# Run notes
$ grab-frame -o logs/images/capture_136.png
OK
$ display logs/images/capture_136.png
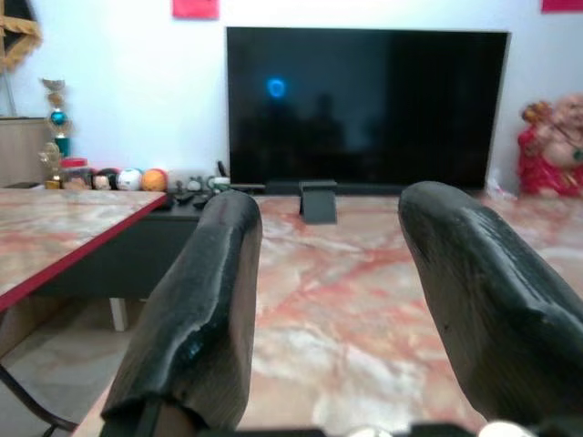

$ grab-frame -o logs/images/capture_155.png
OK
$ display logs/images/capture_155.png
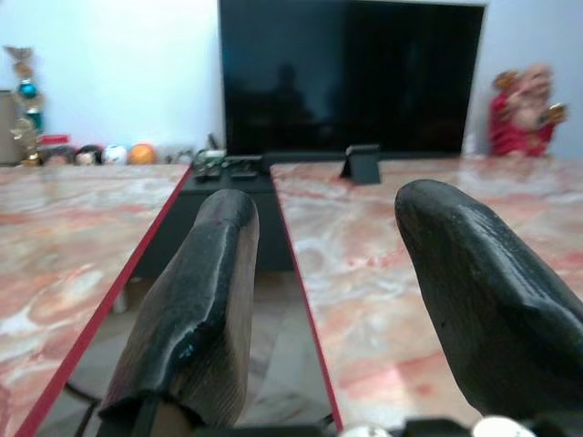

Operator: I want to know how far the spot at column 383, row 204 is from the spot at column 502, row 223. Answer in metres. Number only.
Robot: 0.55
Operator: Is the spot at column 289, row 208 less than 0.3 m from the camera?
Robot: No
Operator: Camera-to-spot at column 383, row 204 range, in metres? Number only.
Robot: 0.61
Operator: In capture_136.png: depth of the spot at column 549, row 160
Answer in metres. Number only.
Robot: 1.32
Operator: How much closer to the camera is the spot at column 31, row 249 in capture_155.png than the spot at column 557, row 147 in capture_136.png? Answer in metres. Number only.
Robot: 0.84
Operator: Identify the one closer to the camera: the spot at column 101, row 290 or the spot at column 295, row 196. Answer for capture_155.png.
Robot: spot at column 101, row 290
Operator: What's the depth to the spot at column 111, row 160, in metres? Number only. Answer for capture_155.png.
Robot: 1.45
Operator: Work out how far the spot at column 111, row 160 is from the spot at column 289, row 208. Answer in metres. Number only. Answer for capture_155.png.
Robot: 1.12
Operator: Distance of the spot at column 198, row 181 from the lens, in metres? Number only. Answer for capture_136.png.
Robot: 1.57
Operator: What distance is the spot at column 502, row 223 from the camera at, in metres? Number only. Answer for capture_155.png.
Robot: 0.07
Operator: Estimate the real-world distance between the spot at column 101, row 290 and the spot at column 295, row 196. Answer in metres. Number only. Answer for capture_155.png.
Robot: 0.38
